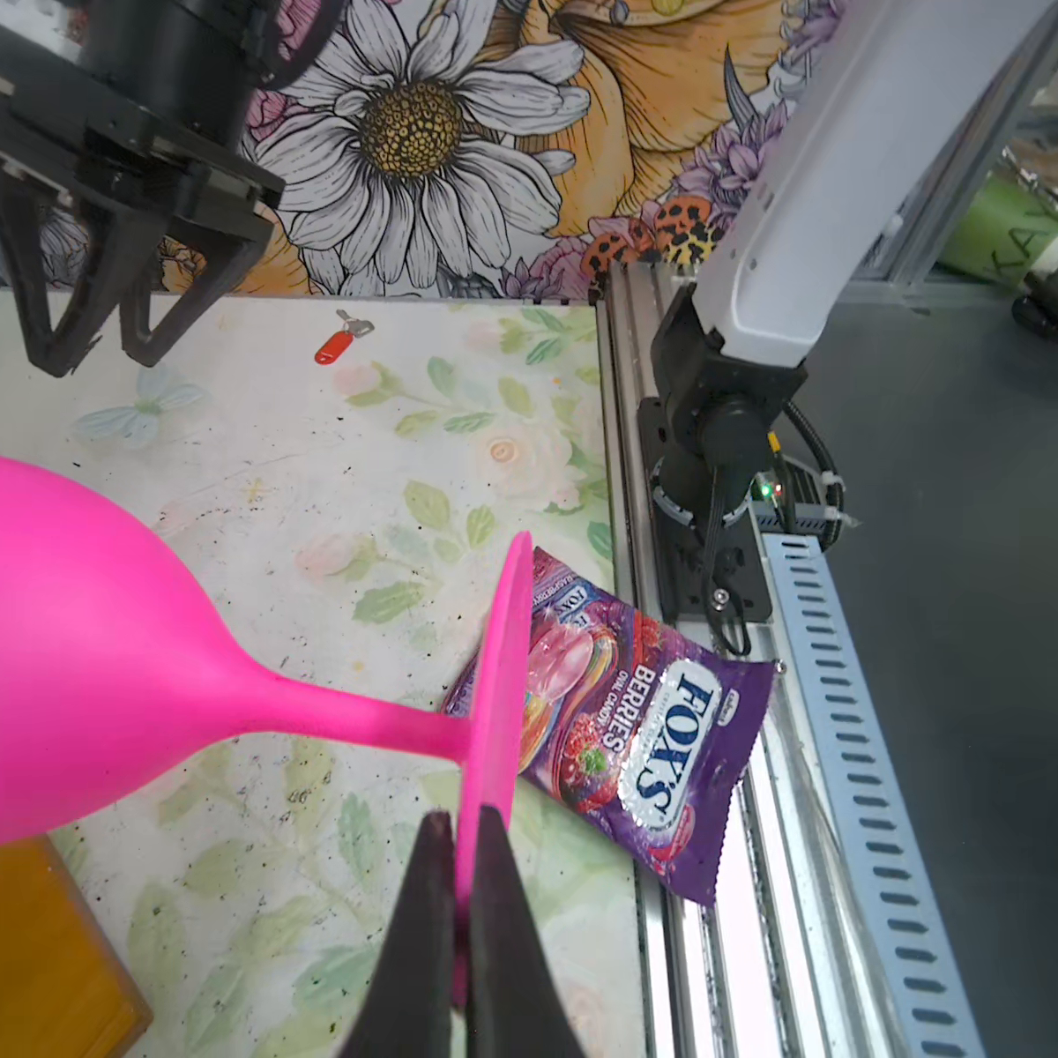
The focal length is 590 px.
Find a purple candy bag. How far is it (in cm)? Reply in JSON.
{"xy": [644, 714], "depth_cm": 33.7}
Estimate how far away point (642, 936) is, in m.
0.30
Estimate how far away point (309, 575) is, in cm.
43.6
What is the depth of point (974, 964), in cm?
28.8
